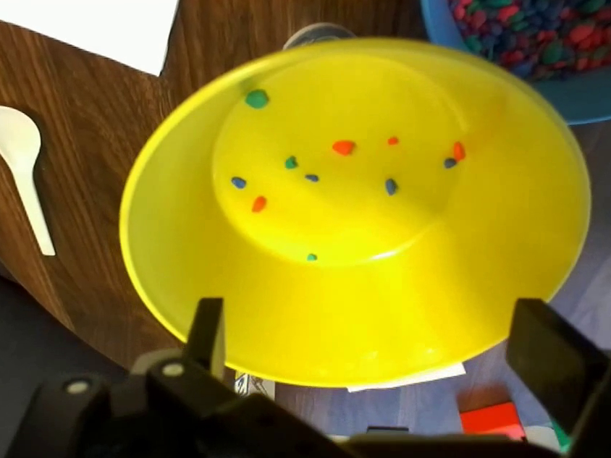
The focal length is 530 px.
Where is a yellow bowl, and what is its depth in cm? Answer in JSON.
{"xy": [370, 272], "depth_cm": 29.0}
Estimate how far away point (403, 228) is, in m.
0.277
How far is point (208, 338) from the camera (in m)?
0.131
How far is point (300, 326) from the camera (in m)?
0.278
